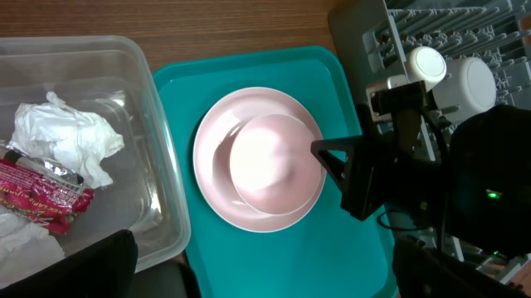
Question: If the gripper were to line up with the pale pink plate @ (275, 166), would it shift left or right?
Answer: right

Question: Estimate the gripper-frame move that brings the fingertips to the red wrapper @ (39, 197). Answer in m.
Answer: left by 0.194, down by 0.065, forward by 0.116

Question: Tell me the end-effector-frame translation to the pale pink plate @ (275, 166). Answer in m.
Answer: right by 0.013, down by 0.110, forward by 0.249

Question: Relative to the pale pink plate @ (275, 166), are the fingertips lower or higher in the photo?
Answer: lower

